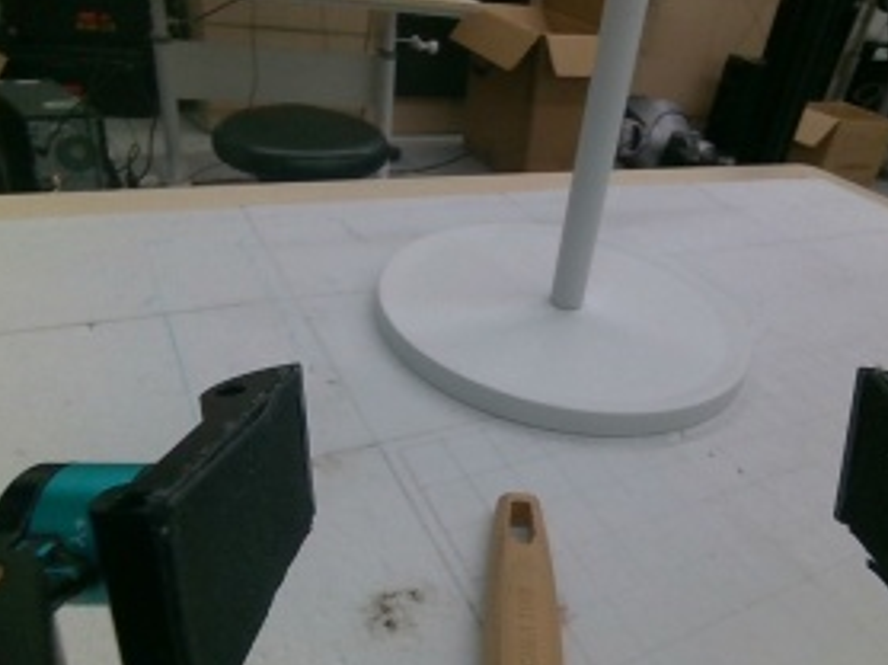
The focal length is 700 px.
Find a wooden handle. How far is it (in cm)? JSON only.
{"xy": [522, 628], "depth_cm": 20.7}
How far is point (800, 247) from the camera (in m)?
0.556
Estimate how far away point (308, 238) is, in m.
0.444
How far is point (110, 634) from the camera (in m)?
0.205
